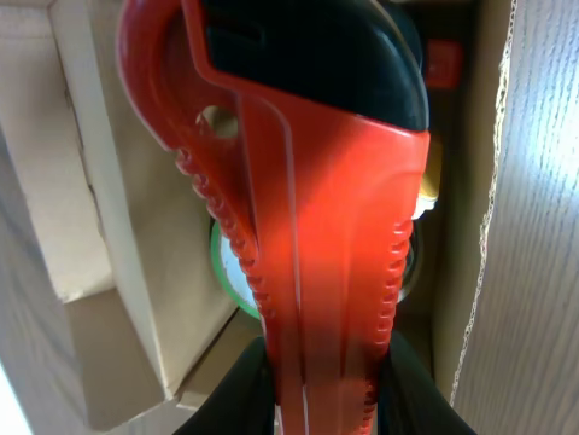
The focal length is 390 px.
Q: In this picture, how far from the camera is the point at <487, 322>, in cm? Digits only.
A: 24.6
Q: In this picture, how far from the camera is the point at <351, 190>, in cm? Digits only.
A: 6.1
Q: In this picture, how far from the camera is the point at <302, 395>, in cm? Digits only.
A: 8.2
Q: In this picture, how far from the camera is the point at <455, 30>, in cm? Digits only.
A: 16.8
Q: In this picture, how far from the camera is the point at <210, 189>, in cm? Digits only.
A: 6.4
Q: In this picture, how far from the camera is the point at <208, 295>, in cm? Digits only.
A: 23.6
